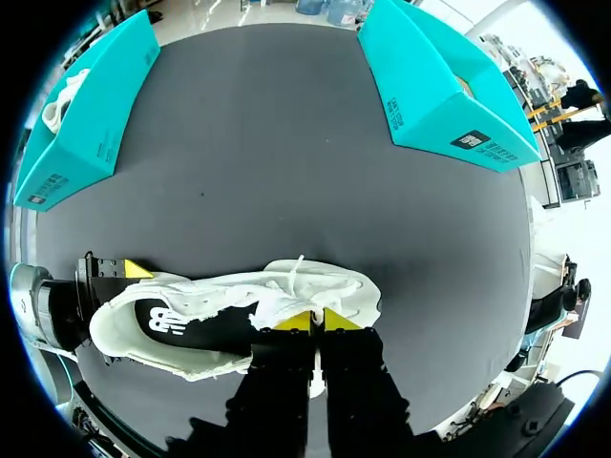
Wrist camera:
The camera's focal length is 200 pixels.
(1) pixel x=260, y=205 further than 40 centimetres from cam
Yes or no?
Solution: No.
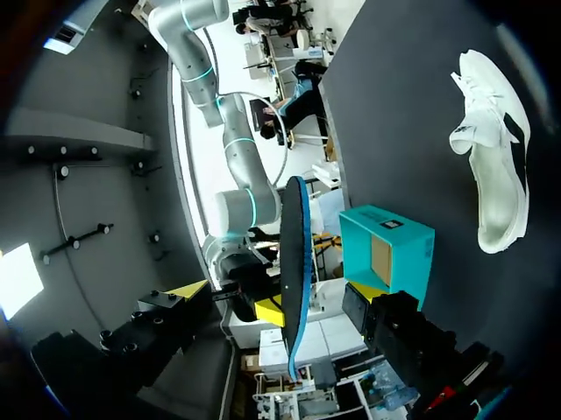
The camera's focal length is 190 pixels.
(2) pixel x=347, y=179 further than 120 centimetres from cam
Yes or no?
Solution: No.
